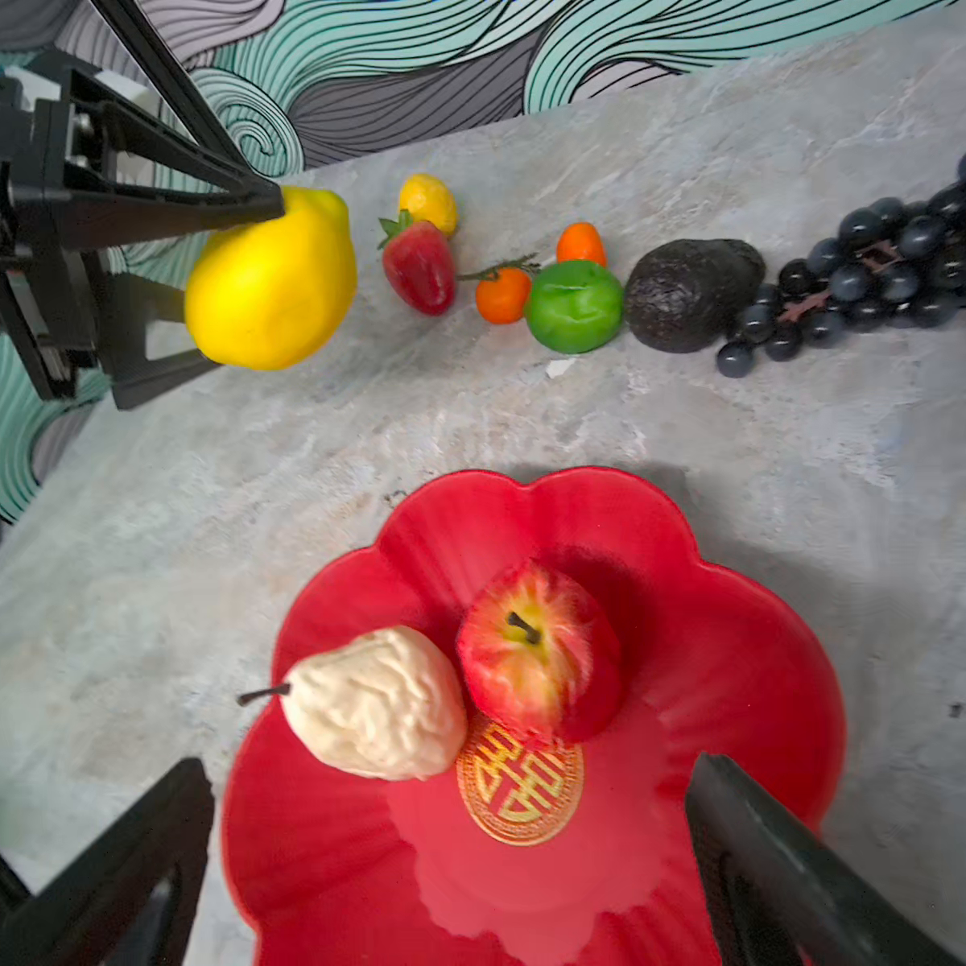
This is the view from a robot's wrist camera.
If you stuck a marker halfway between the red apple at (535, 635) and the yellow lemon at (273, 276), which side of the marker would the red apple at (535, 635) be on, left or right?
right
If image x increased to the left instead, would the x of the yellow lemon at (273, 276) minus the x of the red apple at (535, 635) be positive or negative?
positive
